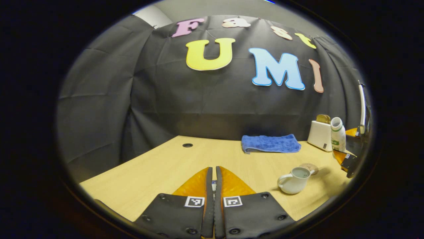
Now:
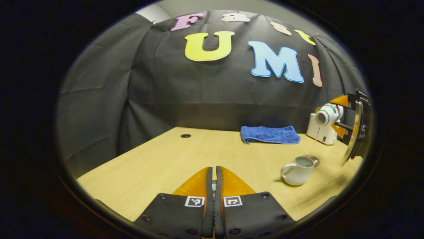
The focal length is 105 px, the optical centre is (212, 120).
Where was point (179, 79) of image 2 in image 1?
[181, 89]
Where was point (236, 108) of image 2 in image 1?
[237, 117]
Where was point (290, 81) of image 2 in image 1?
[291, 89]
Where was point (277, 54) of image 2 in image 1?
[278, 61]
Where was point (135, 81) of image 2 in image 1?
[138, 88]
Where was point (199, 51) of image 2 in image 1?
[200, 60]
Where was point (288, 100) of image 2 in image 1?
[288, 108]
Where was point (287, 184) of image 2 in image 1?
[284, 192]
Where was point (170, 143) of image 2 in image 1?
[173, 152]
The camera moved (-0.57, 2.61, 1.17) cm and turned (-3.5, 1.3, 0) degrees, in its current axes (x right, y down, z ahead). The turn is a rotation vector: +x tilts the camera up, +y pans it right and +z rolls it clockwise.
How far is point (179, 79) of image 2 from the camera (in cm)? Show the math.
Match in image 1: (181, 89)
Lens distortion: too large to triangulate
Depth ~ 58.3 cm
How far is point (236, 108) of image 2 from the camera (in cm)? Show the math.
Match in image 1: (237, 117)
Lens distortion: small
Corrected for the turn = (237, 117) rotated by (3.5, -1.3, 0) degrees = (235, 111)
Shift in y = 111 - 108 = 3 px, too small to triangulate
Depth ~ 60.0 cm
